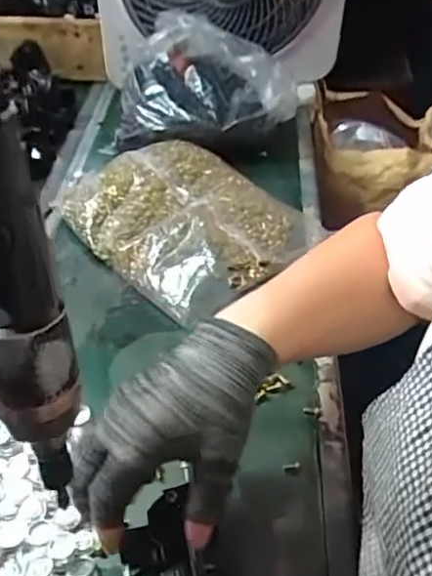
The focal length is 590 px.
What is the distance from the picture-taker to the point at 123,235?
0.602 metres

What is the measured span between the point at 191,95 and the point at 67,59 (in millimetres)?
276

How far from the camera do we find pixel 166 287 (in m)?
0.556

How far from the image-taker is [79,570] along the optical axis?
375 mm

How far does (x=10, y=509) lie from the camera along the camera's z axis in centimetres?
40.6

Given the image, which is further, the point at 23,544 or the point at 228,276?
the point at 228,276

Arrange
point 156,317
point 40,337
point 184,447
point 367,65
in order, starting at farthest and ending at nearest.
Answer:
point 367,65, point 156,317, point 184,447, point 40,337

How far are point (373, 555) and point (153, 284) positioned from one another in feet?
1.020

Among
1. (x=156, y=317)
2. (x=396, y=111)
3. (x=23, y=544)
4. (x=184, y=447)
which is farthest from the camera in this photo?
(x=396, y=111)

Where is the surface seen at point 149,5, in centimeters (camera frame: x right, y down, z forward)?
(-8.5, -35.9, 74.2)

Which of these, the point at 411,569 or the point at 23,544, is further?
the point at 23,544

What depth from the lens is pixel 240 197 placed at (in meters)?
0.653

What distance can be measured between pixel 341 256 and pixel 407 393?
0.510 feet

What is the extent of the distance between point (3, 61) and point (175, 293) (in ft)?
1.735

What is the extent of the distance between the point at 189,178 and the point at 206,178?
0.070ft

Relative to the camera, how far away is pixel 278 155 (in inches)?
28.77

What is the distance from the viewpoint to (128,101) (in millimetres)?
739

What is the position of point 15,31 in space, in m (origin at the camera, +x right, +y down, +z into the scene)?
(-0.302, -0.385, 0.876)

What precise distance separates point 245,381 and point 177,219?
31.8 centimetres

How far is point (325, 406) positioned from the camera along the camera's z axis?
1.538 ft

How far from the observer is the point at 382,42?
4.502 feet

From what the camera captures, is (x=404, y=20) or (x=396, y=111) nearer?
(x=396, y=111)

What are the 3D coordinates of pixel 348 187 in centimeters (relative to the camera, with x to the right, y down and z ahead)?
(18.5, -14.0, 82.1)
